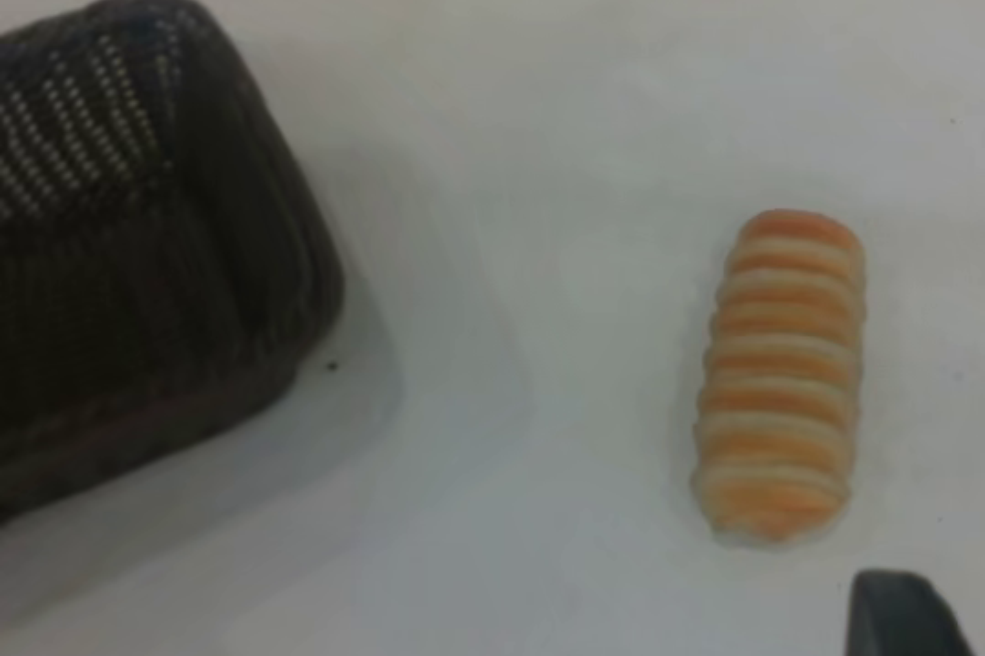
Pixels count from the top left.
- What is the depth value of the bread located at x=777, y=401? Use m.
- 0.434 m
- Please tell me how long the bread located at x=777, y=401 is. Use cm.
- 14.1 cm
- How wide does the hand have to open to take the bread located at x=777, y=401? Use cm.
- 5.9 cm
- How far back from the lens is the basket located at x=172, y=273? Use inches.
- 19.6 in
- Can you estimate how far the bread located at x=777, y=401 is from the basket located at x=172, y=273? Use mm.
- 272 mm
